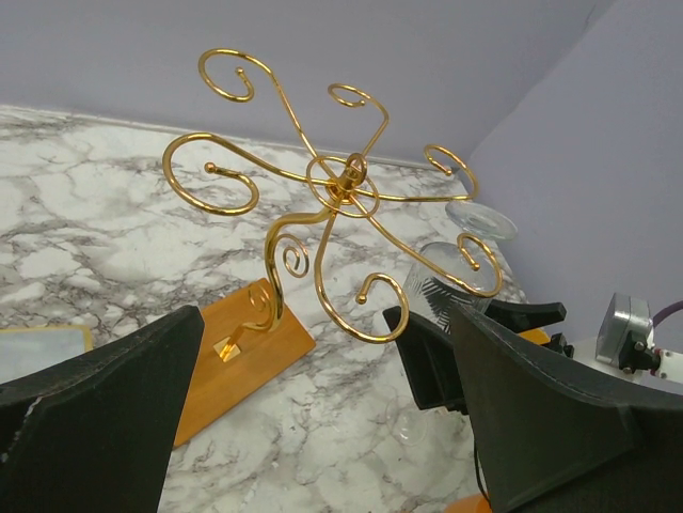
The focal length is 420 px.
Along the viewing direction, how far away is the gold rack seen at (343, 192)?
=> 287 mm
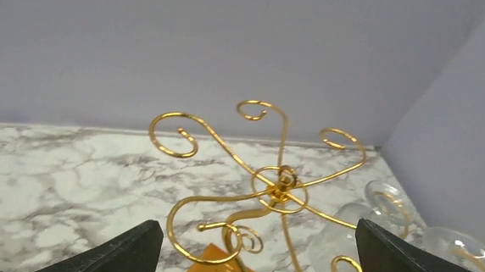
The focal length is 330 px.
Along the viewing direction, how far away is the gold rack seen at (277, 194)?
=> 307 mm
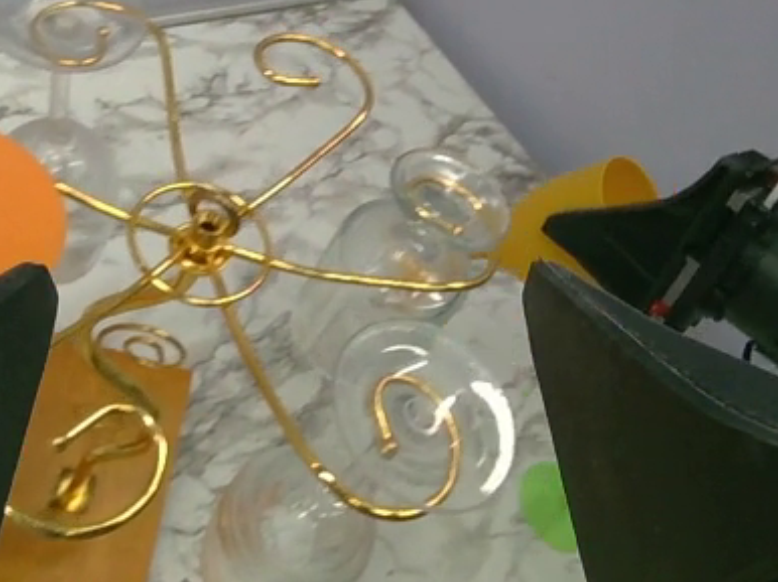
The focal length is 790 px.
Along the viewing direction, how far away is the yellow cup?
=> 489 mm
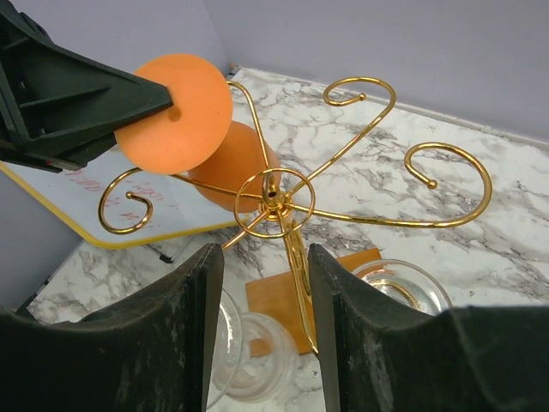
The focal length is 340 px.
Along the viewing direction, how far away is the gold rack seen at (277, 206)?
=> 227 mm
